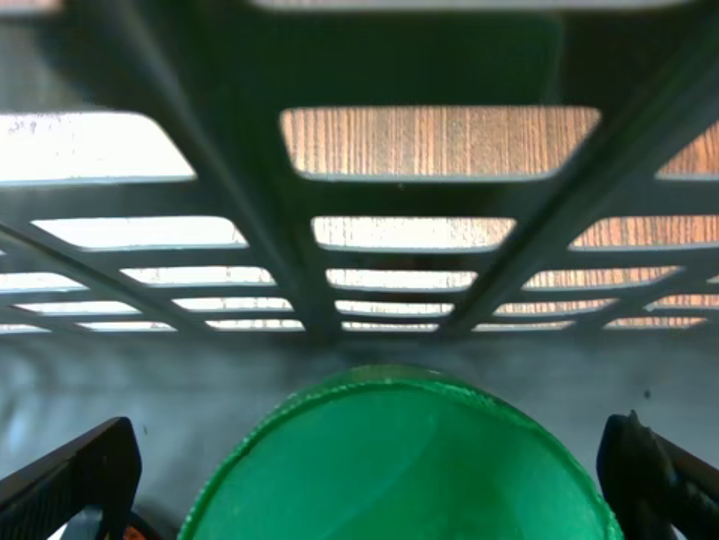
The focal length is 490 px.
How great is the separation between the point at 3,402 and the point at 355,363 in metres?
0.113

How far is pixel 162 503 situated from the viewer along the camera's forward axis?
0.149 m

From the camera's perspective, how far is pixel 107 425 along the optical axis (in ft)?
0.286

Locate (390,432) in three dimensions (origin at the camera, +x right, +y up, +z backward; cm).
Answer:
(0.5, -2.4, -7.2)

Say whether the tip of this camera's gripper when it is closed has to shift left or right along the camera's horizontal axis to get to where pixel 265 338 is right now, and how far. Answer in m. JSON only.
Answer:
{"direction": "left", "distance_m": 0.029}

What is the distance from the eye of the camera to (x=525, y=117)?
0.195m

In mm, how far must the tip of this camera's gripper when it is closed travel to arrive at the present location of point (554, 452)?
38

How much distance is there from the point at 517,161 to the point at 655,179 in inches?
5.81

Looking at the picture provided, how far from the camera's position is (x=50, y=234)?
0.068 metres

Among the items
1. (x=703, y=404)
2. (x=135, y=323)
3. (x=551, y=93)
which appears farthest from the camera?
(x=703, y=404)

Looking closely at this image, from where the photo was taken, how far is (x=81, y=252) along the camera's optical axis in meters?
0.076

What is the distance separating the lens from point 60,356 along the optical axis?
0.511 feet

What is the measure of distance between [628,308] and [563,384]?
4.9cm

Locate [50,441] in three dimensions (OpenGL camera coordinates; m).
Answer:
(-0.097, -0.054, -0.154)

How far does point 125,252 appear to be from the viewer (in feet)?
0.252

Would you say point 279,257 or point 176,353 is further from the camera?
point 176,353

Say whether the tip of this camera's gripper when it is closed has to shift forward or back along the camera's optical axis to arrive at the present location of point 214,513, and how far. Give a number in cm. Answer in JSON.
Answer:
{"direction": "back", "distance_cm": 2.4}

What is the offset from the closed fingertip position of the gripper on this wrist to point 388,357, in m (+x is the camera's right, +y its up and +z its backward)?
(0.008, 0.007, -0.056)

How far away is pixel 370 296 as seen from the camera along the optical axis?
101 millimetres

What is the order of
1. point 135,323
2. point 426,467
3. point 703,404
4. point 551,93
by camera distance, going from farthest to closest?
point 703,404, point 135,323, point 426,467, point 551,93

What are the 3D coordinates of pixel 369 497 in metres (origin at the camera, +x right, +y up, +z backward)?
(0.001, -0.033, -0.070)

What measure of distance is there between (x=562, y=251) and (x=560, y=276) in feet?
0.049

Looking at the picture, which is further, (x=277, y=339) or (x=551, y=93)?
(x=277, y=339)

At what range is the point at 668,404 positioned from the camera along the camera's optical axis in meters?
0.150

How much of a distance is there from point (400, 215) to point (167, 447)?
0.128m

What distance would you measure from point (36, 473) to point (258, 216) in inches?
1.99
